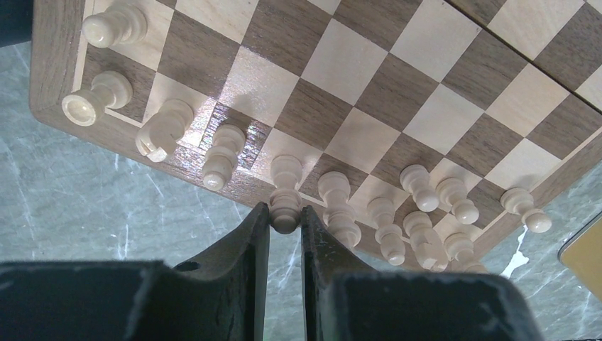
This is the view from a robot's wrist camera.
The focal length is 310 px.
- What's the sideways correction so the jaws line up with the square wooden chessboard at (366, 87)?
[A] left 3.8 centimetres
[B] right 3.8 centimetres
- [B]
- Would the gripper still be short of the square wooden chessboard after advancing 2 centimetres in the direction it points?
[A] Yes
[B] No
- [A]
